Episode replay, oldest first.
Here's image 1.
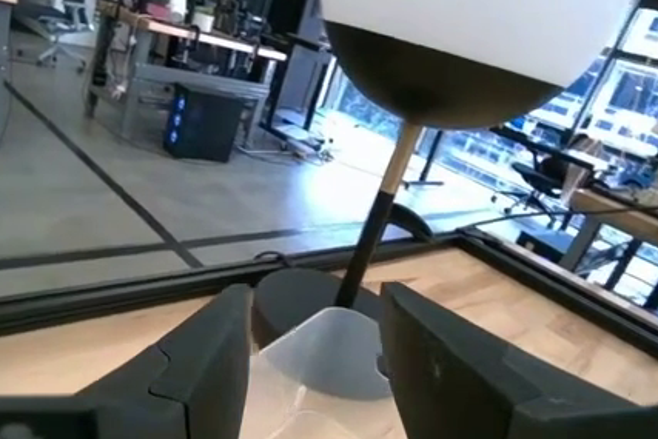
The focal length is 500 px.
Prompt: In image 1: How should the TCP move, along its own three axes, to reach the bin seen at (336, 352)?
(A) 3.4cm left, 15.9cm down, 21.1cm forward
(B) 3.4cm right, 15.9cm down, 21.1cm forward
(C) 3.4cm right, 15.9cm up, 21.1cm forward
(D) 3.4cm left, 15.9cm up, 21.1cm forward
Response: B

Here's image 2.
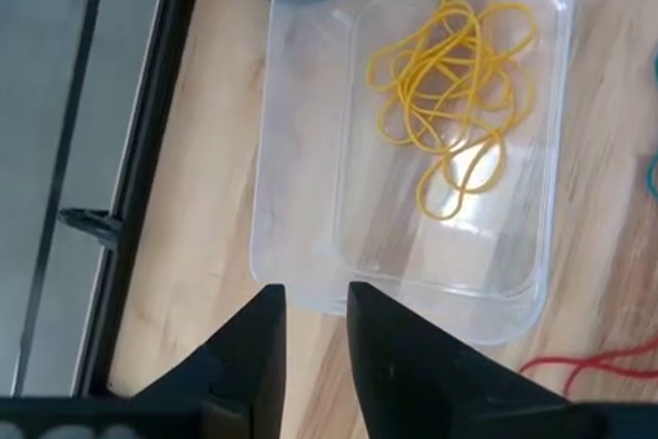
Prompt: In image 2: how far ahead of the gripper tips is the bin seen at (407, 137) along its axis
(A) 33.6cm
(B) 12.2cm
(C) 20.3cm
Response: C

